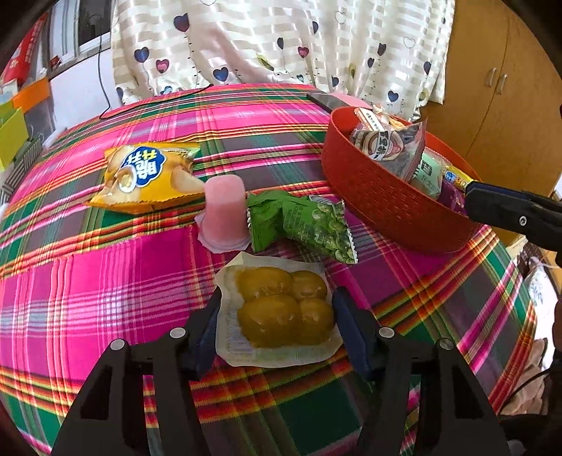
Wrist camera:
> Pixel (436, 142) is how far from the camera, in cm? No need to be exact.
Approximately 24 centimetres.
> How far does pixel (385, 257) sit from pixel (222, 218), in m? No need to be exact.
About 0.13 metres, straight-line.
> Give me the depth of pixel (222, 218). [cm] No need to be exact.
The camera is 13 centimetres from pixel (222, 218).
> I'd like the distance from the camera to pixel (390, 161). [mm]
Close to 151 millimetres.
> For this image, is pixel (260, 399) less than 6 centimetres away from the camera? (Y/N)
N
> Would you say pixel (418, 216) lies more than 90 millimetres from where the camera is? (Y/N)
Y
